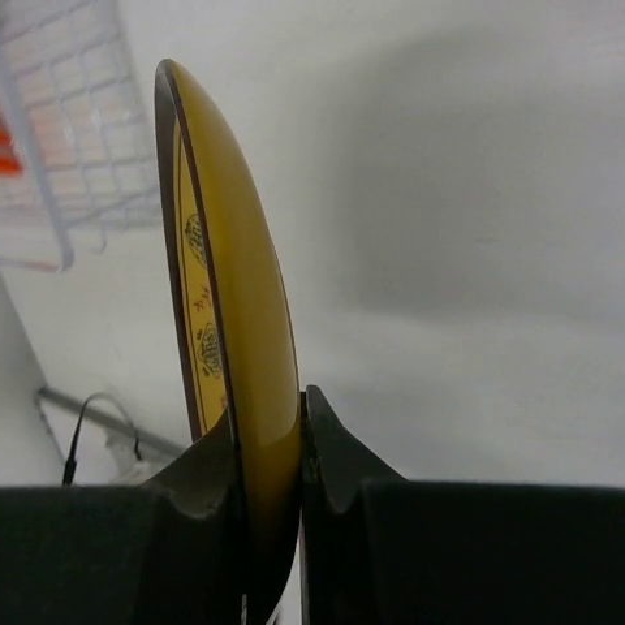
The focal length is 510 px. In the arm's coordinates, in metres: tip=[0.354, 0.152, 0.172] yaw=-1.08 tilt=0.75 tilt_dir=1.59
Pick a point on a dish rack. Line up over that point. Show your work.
Dish rack: at (50, 70)
Going straight down, the gripper lands at: (493, 225)
Error right in the picture ≈ -0.400 m
Error up in the picture ≈ 0.058 m
Picture right, in the arm's axes = (cos(yaw), sin(yaw)) = (cos(-1.08), sin(-1.08)) = (0.471, -0.882)
Picture up, in the arm's axes = (-sin(yaw), cos(yaw)) = (0.882, 0.471)
Move = error right × picture right + error up × picture up = -0.400 × (0.471, -0.882) + 0.058 × (0.882, 0.471) = (-0.137, 0.380) m
Target = tip + move = (0.354, 0.152) + (-0.137, 0.380) = (0.217, 0.532) m
Distance to move = √((-0.137)² + 0.380²) = 0.404 m
Lined up to begin with (within 0.02 m)? 0.404 ≥ 0.02, so no
